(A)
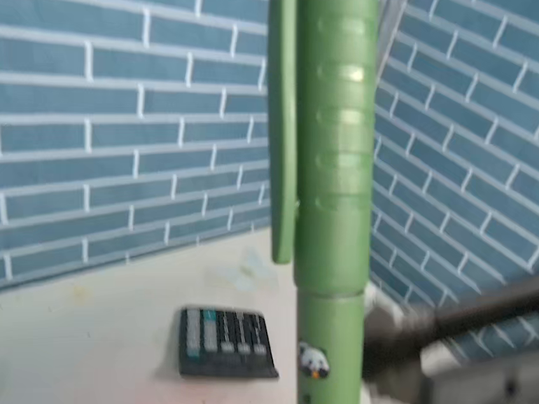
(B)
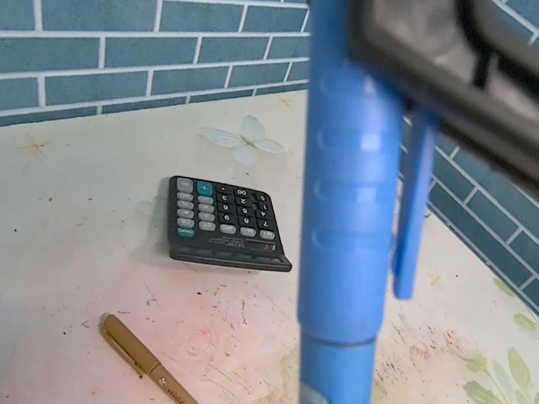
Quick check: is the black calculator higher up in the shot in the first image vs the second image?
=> no
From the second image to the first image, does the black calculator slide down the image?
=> yes
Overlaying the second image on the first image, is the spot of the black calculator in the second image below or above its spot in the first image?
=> above
